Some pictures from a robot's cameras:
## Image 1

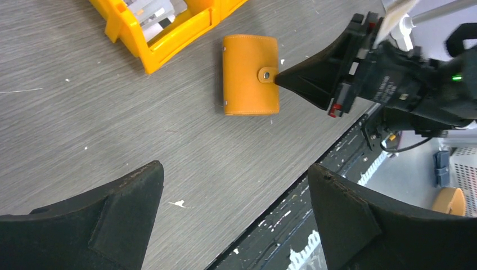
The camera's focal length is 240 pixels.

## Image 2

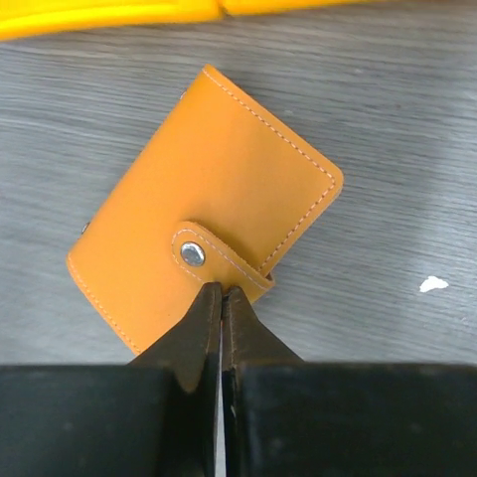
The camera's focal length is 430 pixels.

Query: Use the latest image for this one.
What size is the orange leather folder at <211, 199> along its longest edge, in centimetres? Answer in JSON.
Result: {"result_cm": 10.2}
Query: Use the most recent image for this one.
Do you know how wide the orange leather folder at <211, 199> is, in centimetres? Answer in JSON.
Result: {"result_cm": 7.1}
